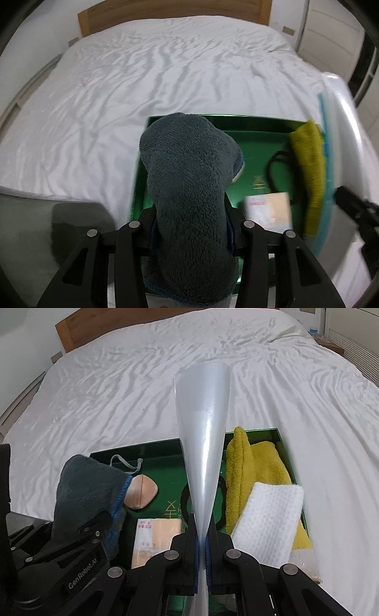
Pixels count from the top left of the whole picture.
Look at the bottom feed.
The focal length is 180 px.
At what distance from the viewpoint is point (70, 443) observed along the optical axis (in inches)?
12.73

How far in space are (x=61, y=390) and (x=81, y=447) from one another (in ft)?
1.838

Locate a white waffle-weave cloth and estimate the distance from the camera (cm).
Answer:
(268,521), 12.9 cm

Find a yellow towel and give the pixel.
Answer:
(256,470)

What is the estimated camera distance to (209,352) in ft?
1.648

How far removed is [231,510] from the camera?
0.154 m

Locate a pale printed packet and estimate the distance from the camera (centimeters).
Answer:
[155,538], 16.7 centimeters

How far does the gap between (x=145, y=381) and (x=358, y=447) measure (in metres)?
0.469

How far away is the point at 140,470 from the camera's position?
24.6 cm

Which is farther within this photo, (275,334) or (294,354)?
(275,334)

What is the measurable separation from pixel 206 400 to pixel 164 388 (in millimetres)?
287

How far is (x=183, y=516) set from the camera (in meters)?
0.194

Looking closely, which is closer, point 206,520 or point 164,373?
point 206,520

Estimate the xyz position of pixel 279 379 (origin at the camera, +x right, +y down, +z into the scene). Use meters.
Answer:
(0.184, -0.175, 0.332)

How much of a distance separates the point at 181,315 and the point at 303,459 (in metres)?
1.011

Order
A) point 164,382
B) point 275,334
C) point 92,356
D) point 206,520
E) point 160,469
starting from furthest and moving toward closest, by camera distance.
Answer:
point 92,356, point 275,334, point 164,382, point 160,469, point 206,520

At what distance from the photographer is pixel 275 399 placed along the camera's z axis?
0.286 m

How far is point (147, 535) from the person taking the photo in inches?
6.72

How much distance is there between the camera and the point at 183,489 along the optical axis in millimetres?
215

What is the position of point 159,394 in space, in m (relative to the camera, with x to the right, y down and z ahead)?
(-0.062, -0.140, 0.365)

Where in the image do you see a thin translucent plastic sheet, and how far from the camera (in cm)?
[203, 423], 12.2 cm

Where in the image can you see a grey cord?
(122,460)
